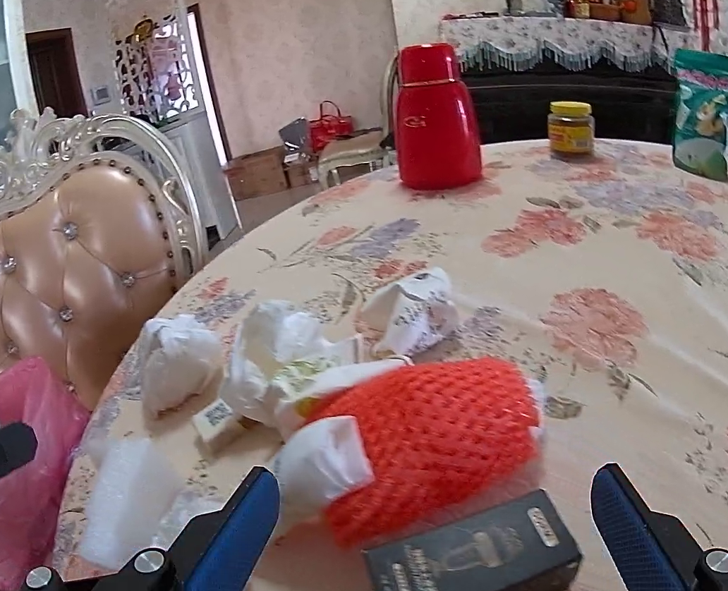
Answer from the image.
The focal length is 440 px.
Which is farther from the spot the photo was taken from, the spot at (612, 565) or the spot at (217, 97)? The spot at (217, 97).
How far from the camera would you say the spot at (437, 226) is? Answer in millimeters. 535 mm.
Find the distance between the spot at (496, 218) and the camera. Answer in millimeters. 526 mm.
